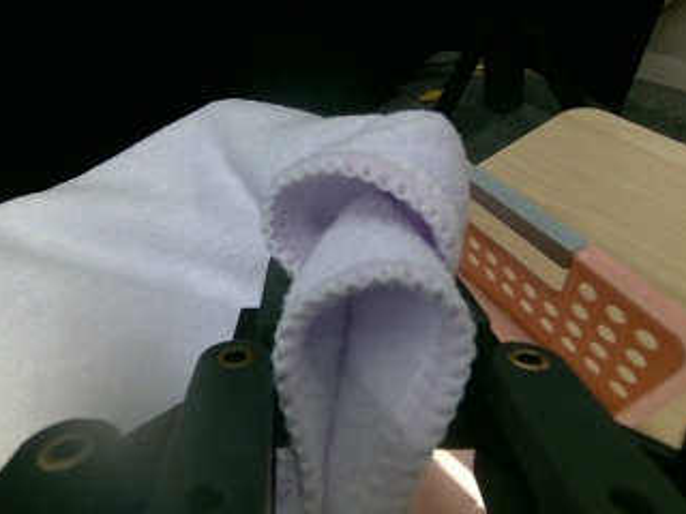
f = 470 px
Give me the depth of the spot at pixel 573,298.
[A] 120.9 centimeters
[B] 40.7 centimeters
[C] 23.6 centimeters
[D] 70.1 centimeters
[C] 23.6 centimeters
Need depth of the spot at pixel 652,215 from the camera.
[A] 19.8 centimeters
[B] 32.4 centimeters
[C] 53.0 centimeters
[B] 32.4 centimeters
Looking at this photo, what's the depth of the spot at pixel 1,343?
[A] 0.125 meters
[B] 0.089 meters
[A] 0.125 meters
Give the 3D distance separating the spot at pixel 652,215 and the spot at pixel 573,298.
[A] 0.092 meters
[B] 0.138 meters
[B] 0.138 meters
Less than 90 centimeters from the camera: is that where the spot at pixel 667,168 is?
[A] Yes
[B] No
[A] Yes
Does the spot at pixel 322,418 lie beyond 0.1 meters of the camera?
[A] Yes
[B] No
[B] No
